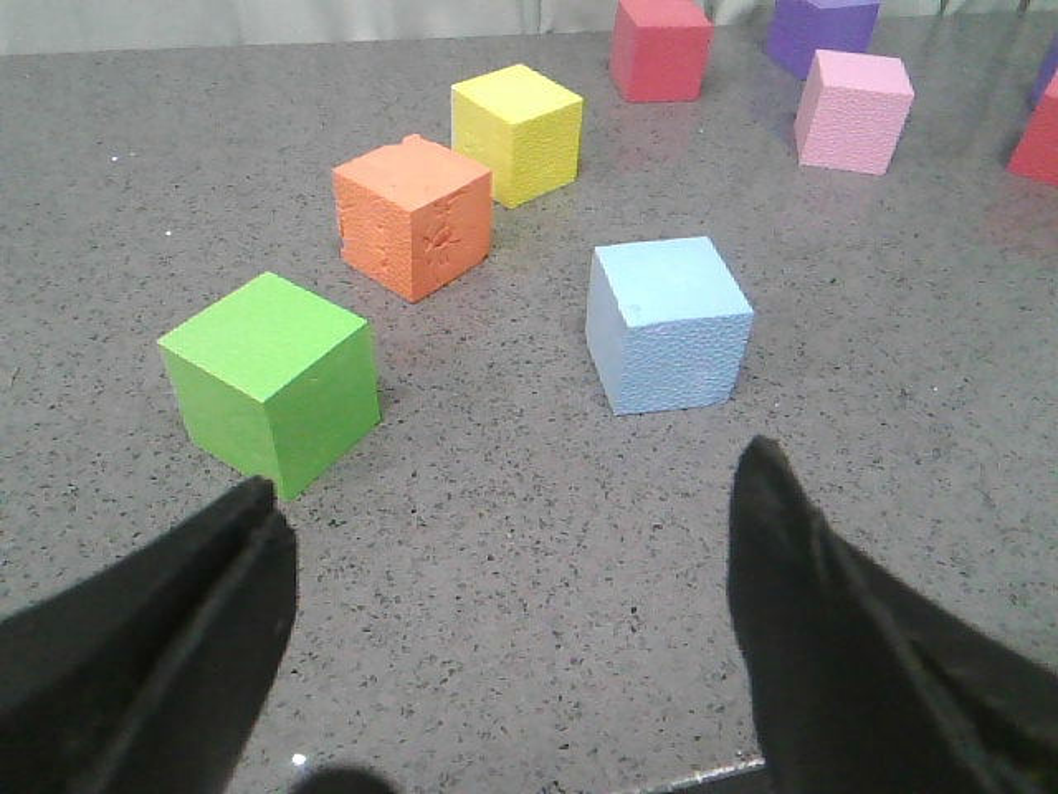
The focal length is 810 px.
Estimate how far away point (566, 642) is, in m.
0.307
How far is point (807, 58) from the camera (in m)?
0.681
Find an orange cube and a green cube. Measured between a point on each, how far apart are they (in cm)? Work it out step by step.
Orange cube: pixel (414, 199), depth ~ 41.7 cm
Green cube: pixel (270, 368), depth ~ 32.0 cm
Offset in the image plane ~ 9.6 cm
Depth offset = 41.7 - 32.0 = 9.7 cm
Distance = sqrt(offset in the image plane**2 + depth offset**2) = sqrt(9.6**2 + 9.7**2) = 13.6 cm
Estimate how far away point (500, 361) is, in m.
0.419
